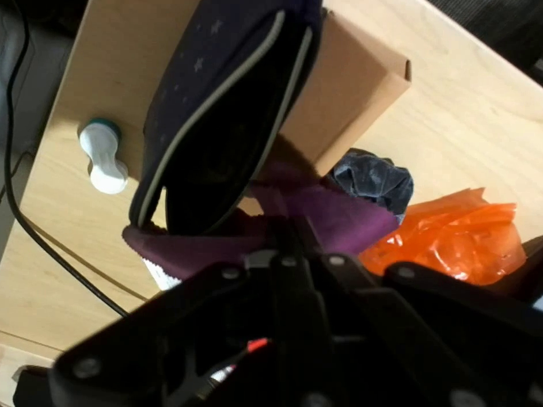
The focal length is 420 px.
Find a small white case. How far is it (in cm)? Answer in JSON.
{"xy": [104, 156], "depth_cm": 33.6}
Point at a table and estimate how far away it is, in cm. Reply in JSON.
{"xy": [477, 122], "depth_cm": 31.1}
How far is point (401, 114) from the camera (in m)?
0.311
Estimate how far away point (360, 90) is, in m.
0.239
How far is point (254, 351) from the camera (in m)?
0.094
